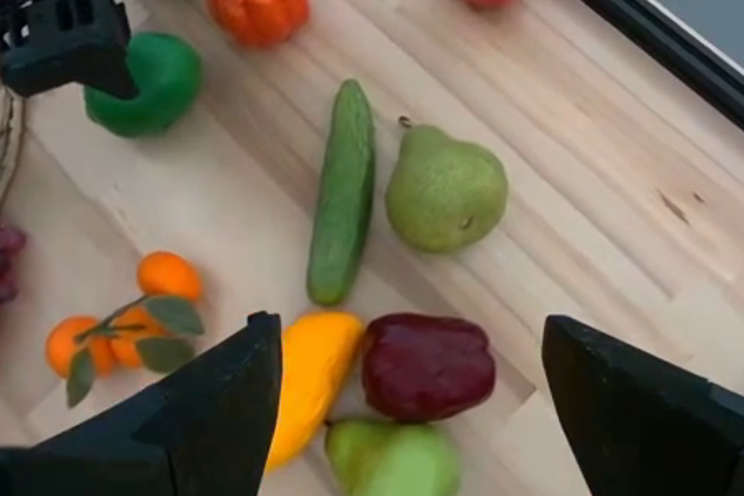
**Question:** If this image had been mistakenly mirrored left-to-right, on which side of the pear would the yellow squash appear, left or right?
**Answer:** right

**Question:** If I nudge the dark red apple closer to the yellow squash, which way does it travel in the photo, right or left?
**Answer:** left

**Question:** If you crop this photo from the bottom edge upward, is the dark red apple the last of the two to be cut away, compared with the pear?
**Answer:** no

